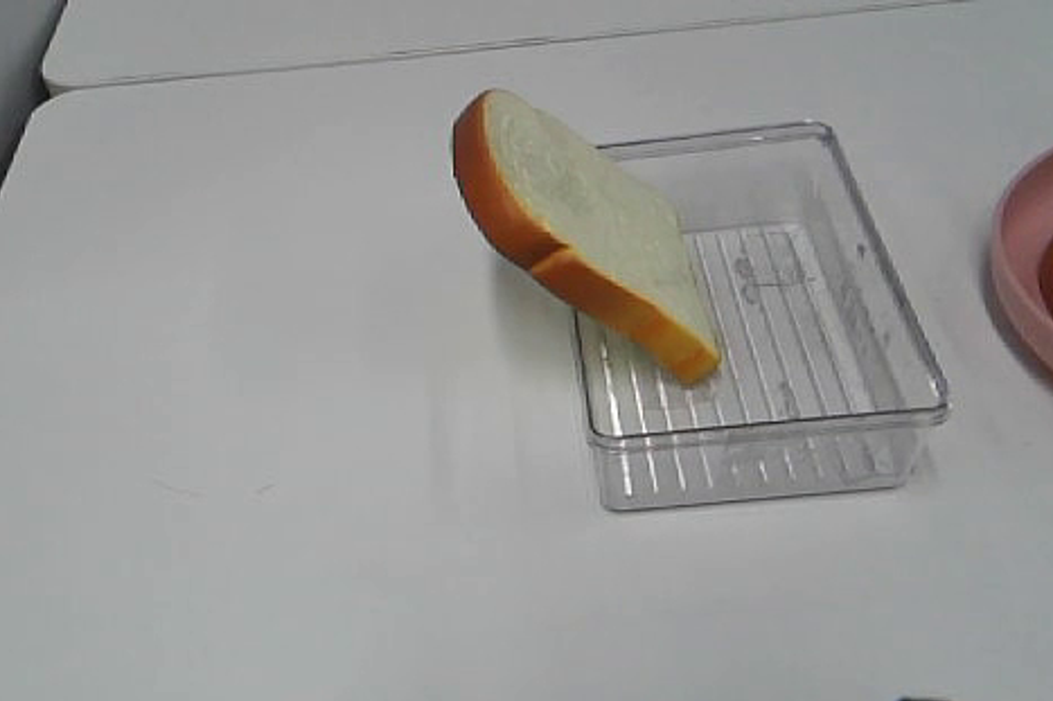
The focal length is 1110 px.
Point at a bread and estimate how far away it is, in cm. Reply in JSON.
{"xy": [558, 208], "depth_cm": 44.1}
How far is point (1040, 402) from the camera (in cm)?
46.6
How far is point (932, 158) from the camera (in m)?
0.575
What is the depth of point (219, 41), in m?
0.717
